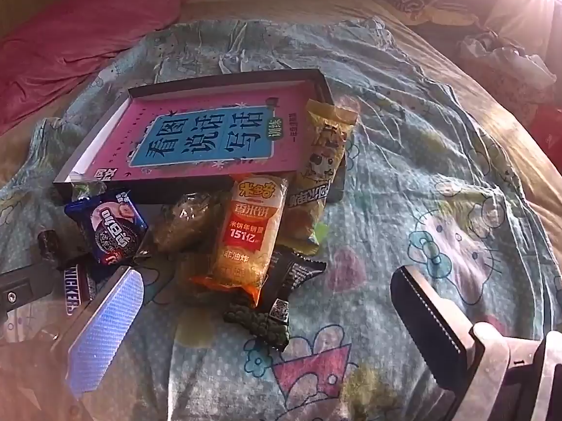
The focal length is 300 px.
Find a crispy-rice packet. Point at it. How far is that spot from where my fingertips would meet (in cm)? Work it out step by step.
Where the fingertips would meet: at (271, 264), depth ~ 12.9 cm
Crispy-rice packet: at (333, 123), depth ~ 21.8 cm
Forward = object depth - fingertip depth = 21.8 - 12.9 = 8.9 cm
Right of the fingertips ~ 4.7 cm
Down from the fingertips ~ -8.0 cm
Total distance = sqrt(forward**2 + right**2 + down**2) = sqrt(8.9**2 + 4.7**2 + (-8.0)**2) = 12.9 cm
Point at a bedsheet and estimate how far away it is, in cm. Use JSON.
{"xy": [199, 394], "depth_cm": 15.9}
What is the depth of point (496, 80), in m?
1.013
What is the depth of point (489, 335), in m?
0.056
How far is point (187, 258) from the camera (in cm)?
21.2
